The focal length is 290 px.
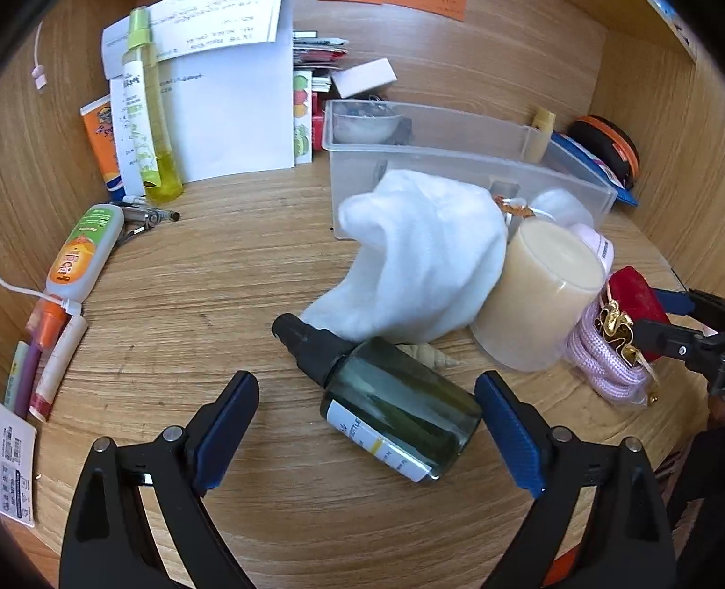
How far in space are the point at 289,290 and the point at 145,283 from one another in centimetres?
11.4

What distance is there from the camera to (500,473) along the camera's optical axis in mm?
103

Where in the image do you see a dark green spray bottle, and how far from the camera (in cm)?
[391,405], 9.1 cm

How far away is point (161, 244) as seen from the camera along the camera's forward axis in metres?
0.194

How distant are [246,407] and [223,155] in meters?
0.273

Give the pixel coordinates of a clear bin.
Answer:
(461,152)

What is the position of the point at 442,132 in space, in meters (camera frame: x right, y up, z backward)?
(0.092, 0.188, -0.286)

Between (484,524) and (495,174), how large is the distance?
0.203 meters

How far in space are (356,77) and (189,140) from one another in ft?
0.659

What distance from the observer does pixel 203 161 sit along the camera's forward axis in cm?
25.7

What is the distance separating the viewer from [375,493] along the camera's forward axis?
0.099 metres

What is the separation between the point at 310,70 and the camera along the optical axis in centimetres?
22.6

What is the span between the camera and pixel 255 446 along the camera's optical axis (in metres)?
0.109

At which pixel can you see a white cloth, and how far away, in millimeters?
(423,264), 94 millimeters

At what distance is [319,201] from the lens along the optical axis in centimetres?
24.2

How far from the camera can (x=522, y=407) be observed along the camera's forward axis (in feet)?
0.260

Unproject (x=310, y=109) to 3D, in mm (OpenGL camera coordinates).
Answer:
(-56, 195, -254)

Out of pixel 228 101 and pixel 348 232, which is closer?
pixel 348 232

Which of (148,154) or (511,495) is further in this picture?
(148,154)

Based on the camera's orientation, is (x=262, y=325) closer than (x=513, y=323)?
No
